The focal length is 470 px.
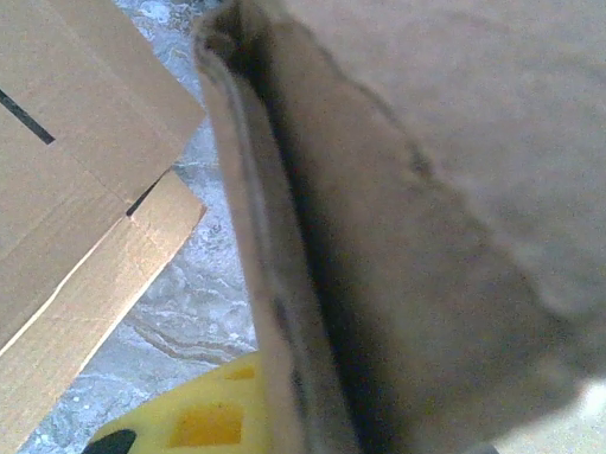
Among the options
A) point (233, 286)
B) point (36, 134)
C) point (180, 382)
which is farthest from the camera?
point (233, 286)

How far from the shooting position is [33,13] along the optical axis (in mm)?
210

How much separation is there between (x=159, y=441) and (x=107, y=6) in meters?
0.251

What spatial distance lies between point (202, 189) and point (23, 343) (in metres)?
0.124

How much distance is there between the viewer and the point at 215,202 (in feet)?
0.929

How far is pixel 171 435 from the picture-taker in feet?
0.206

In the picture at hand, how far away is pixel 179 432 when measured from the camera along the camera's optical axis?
0.065 metres

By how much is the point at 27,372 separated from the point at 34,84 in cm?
13.7

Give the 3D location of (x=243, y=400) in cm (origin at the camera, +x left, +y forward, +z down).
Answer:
(0.9, 7.2, 2.6)

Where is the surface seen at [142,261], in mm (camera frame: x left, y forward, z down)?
(87, 249, 19)

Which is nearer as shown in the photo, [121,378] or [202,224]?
[121,378]

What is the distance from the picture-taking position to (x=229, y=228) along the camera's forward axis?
289 mm

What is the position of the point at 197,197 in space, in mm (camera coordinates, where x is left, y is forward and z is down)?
(63, 272, -18)

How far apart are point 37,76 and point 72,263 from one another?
92 millimetres

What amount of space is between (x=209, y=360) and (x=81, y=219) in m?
0.112

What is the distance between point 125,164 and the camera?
0.238 metres

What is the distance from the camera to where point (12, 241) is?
0.208 m

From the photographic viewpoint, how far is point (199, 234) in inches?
10.88

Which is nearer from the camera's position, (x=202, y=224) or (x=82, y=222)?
(x=82, y=222)

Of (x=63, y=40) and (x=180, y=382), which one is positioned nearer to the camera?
(x=63, y=40)

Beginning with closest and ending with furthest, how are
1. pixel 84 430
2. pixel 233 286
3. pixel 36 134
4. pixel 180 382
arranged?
pixel 36 134 < pixel 84 430 < pixel 180 382 < pixel 233 286

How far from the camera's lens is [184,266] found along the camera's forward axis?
0.886ft
